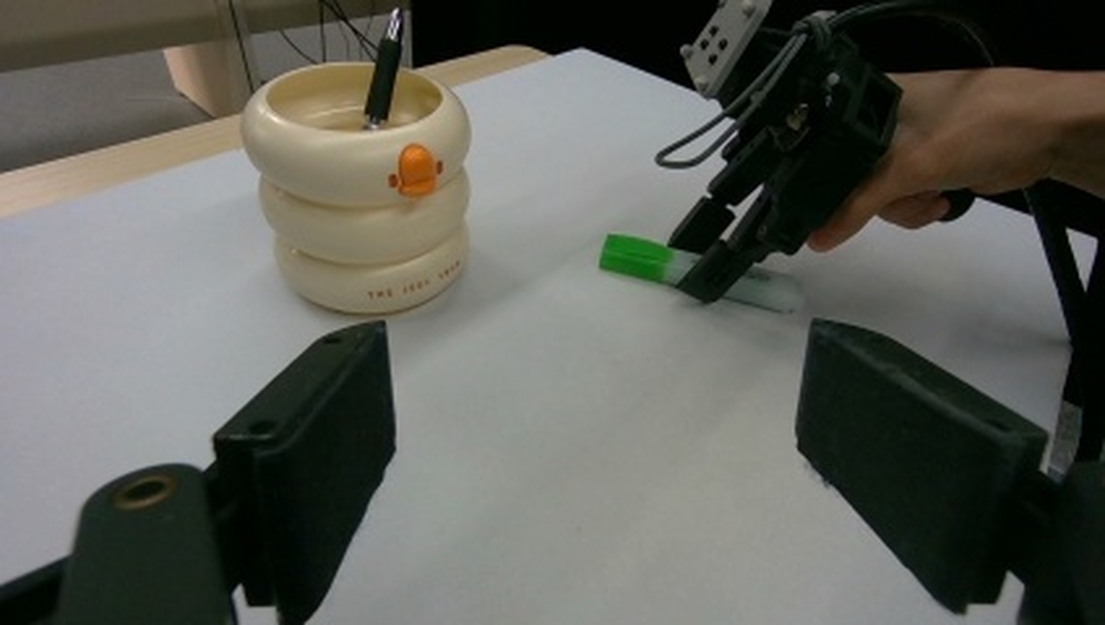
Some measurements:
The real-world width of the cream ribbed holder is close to 10 centimeters.
